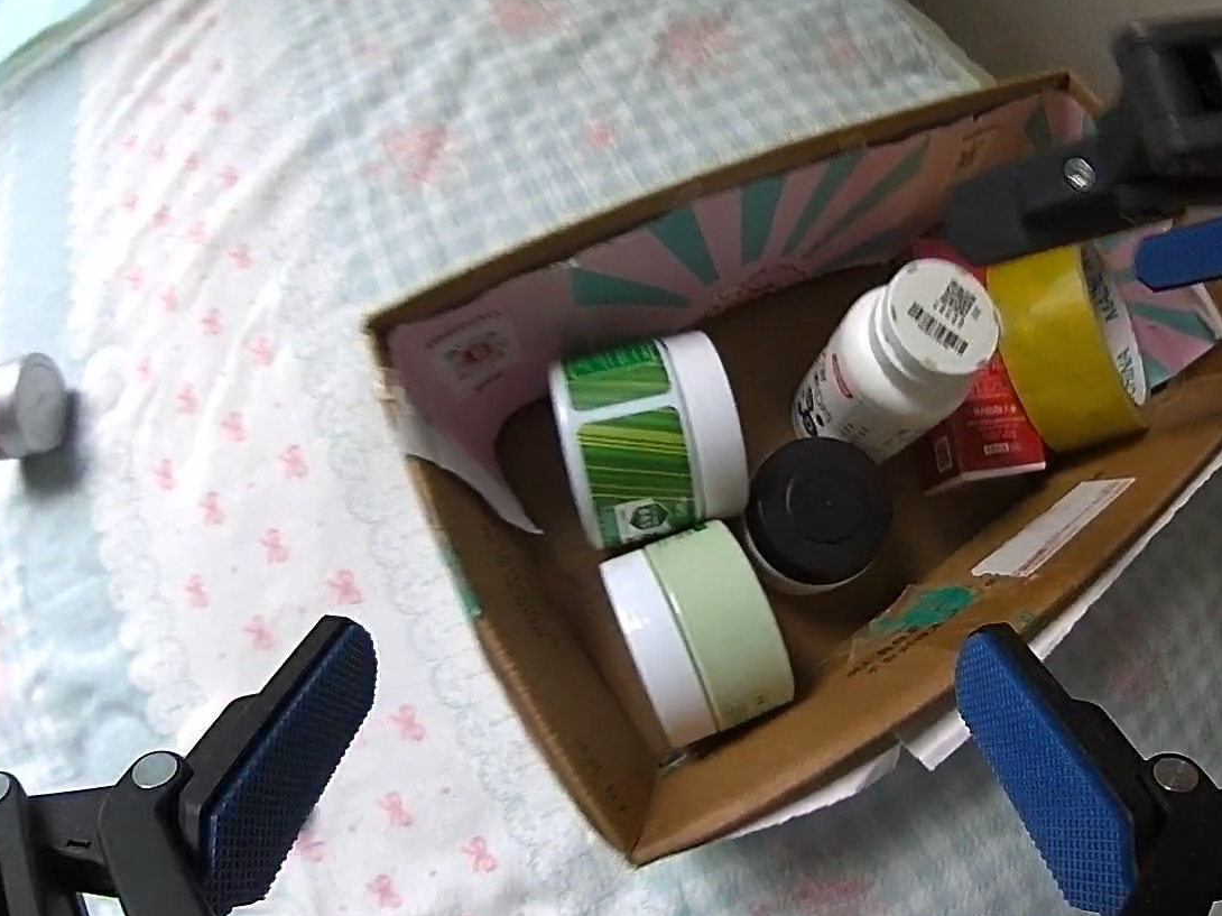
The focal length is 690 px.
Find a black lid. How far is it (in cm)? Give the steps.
Location: (821, 509)
Opposite edges: (818, 438), (818, 584)
Apparent span = 584 - 438 = 146 px
Real span ≈ 5.2 cm
Depth = focal length * real span / apparent span = 690 * 5.2 / 146 = 24.6 cm
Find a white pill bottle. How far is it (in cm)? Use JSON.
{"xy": [907, 352], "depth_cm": 19.2}
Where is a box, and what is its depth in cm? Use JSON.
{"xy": [465, 352], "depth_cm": 22.9}
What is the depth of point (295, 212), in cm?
31.2
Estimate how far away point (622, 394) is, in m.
0.219
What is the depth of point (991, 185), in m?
0.119
